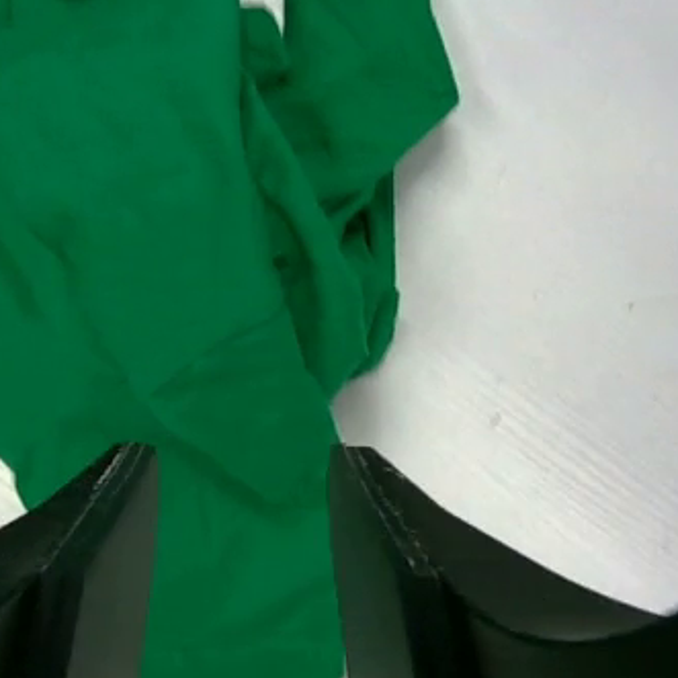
- the cloth at (140, 183) left or right of hand: Left
- the cloth at (140, 183) forward separation from the jaw tips along the gripper's axis: 4.9 inches
